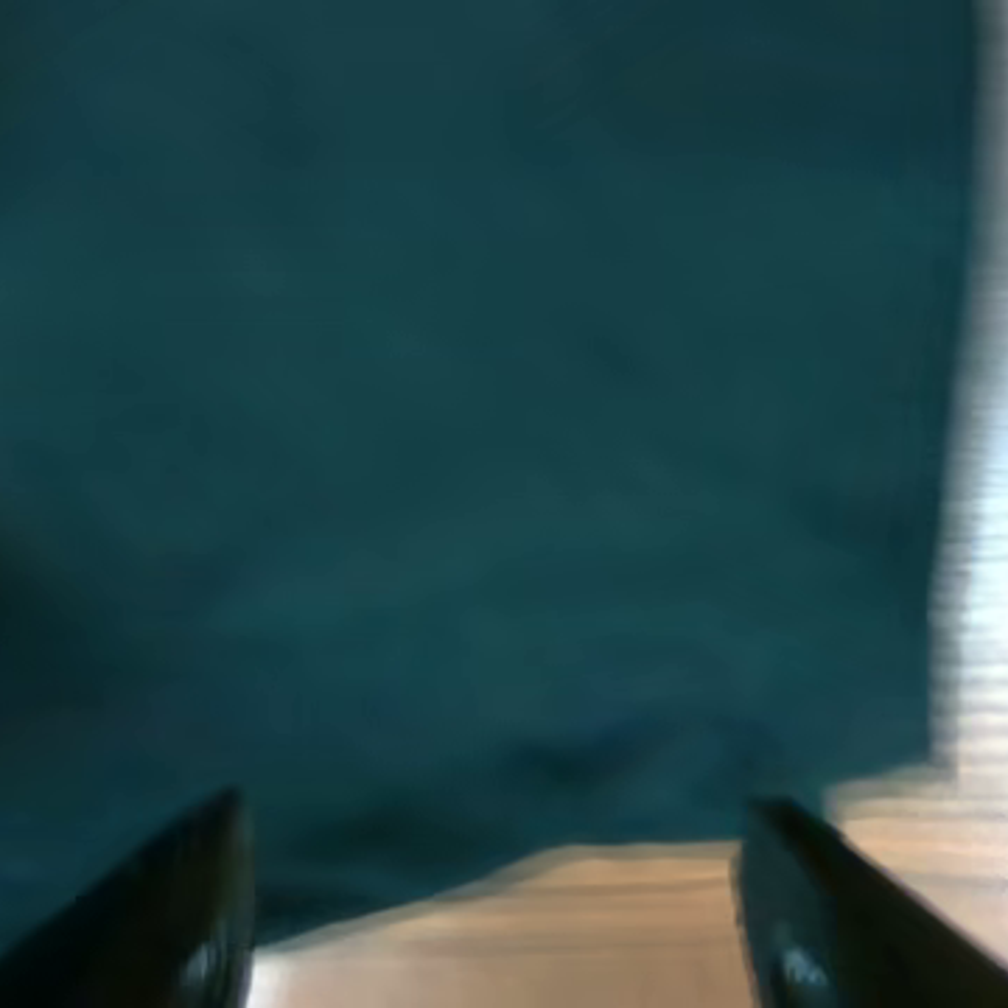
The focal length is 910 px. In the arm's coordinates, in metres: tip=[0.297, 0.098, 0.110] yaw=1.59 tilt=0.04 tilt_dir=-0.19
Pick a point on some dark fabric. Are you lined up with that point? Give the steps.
Dark fabric: at (289, 373)
Spot straight below the gripper: (522, 414)
Offset right in the image ≈ -0.051 m
Offset up in the image ≈ 0.009 m
Image right, in the arm's axes = (cos(yaw), sin(yaw)) = (cos(1.59), sin(1.59)) = (-0.019, 1.000)
Image up, in the arm's axes = (-sin(yaw), cos(yaw)) = (-1.000, -0.019)
Move = offset right * image right + offset up * image up = -0.051 * (-0.019, 1.000) + 0.009 * (-1.000, -0.019) = (-0.008, -0.051) m
Goal = tip + move = (0.297, 0.098) + (-0.008, -0.051) = (0.289, 0.047) m
Distance to move = sqrt((-0.008)^2 + (-0.051)^2) = 0.052 m
Lined up (within 0.02 m)? 0.052 >= 0.02, so no
